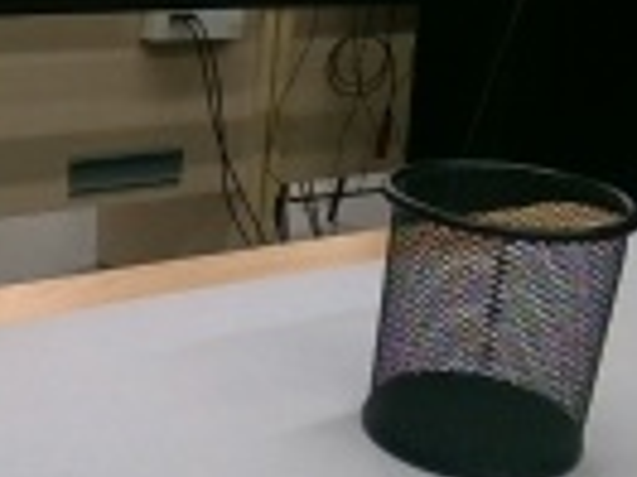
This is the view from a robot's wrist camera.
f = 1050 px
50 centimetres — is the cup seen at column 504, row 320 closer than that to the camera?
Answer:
Yep.
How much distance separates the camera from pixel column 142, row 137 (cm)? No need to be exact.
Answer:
171
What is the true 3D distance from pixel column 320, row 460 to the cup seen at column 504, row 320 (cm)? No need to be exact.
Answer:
8
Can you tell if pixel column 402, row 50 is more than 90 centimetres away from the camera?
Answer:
Yep.
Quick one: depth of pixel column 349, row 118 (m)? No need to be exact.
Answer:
1.97
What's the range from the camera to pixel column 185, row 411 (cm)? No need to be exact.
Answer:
42
